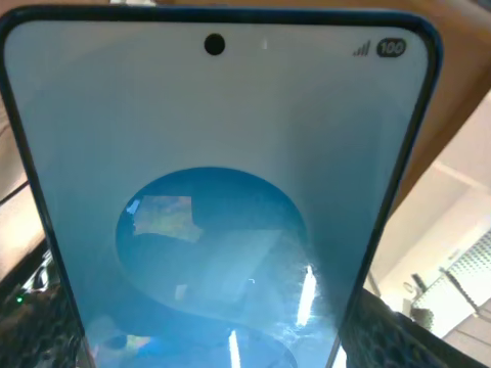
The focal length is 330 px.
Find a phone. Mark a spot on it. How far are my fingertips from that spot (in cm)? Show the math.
Where the fingertips would meet: pixel (213, 302), depth ≈ 9.5 cm
Phone: pixel (214, 123), depth ≈ 6.5 cm
Ahead = object depth − fingertip depth = 6.5 − 9.5 = -3.0 cm
Right of the fingertips ≈ 0.1 cm
Down from the fingertips ≈ -4.6 cm
Straight-line distance = √(ahead² + right² + down²) = √((-3.0)² + 0.1² + (-4.6)²) = 5.5 cm
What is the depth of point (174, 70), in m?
0.060
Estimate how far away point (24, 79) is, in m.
0.061
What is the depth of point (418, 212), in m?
2.902
